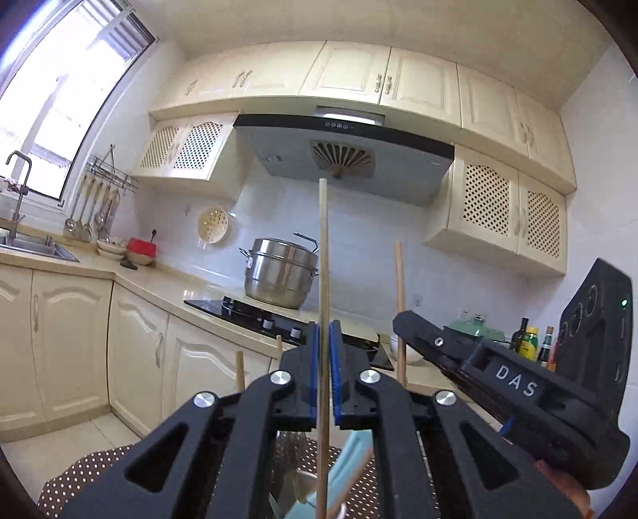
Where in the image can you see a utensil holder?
(309, 484)

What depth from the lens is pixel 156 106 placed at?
110.7 cm

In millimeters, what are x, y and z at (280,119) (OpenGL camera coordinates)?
(-159, 580, -834)

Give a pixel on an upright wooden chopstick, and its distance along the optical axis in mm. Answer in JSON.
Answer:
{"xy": [323, 256], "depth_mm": 152}

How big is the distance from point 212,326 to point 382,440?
2.456 ft

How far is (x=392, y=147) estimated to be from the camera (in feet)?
2.587

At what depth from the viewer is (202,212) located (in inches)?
53.86

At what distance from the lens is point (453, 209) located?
2.880 feet

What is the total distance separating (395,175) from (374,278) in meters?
0.509

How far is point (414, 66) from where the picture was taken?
861 mm

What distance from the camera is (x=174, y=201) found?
4.794 ft

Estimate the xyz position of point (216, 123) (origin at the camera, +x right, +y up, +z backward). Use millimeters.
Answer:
(-589, 812, -1119)

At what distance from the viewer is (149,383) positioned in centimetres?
72.5

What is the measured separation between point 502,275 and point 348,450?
1366 mm

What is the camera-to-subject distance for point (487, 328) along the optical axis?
2.435ft

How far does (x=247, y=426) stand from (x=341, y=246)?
121.6 cm

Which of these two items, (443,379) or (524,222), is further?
(524,222)

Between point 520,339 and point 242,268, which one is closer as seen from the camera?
point 520,339

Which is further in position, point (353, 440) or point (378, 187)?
point (378, 187)
